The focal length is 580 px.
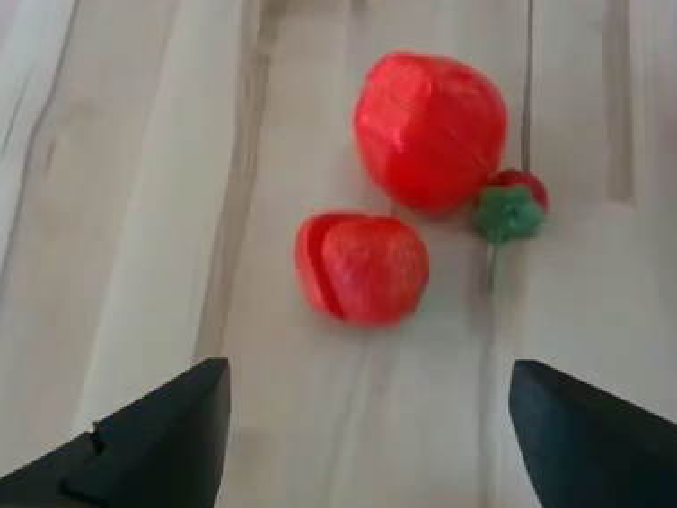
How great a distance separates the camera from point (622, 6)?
0.926 ft

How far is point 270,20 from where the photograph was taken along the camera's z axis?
294mm

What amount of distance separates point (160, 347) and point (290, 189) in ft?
0.290

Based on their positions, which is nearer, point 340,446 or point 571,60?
point 340,446

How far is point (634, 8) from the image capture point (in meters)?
0.282

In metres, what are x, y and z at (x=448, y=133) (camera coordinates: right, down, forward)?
(0.040, -0.043, 0.215)

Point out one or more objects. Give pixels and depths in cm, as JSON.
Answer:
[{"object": "green stalk", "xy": [512, 205], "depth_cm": 23.4}]

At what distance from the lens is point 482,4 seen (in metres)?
0.288

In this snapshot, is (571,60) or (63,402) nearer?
(63,402)

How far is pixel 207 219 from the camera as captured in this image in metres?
0.258

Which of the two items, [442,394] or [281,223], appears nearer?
[442,394]

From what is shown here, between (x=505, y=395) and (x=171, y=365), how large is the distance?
0.135m

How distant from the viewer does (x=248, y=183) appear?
263 millimetres

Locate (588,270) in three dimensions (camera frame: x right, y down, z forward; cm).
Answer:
(10.2, 0.7, 23.9)

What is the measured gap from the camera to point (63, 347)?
24.2 cm

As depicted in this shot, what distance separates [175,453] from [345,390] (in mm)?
159

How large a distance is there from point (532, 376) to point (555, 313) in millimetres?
146

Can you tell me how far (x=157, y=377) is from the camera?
235 mm
